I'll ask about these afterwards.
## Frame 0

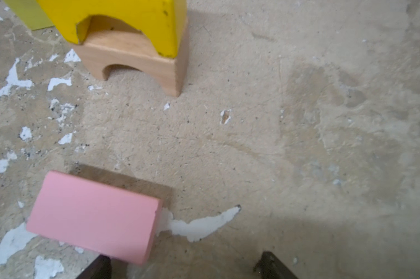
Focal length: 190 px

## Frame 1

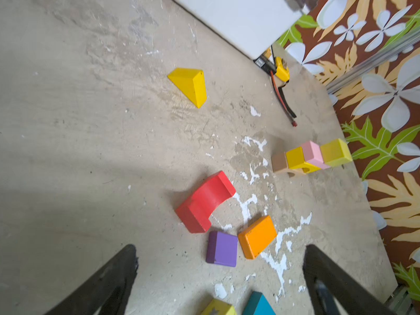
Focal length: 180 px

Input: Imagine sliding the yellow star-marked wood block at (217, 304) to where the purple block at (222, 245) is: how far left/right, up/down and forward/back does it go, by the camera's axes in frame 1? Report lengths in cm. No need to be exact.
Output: 1 right / 4 up / 2 forward
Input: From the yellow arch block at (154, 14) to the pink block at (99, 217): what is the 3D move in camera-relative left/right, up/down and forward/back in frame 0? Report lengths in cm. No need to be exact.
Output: 3 left / 8 down / 2 forward
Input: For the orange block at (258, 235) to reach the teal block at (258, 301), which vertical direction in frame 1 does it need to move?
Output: down
